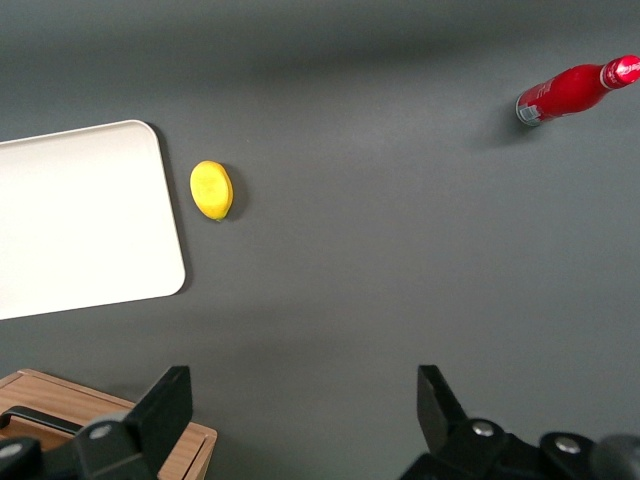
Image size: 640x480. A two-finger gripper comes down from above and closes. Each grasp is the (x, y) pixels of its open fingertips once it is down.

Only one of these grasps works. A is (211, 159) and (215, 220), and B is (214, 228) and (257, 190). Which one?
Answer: A

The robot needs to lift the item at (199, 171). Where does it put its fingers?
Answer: [[213, 159], [216, 220]]

